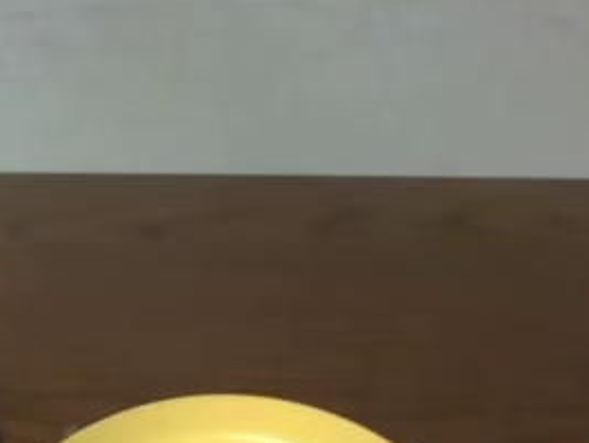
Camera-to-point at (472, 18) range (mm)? 575 millimetres
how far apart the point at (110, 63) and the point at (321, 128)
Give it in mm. 183 millimetres
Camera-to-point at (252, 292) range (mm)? 465 millimetres
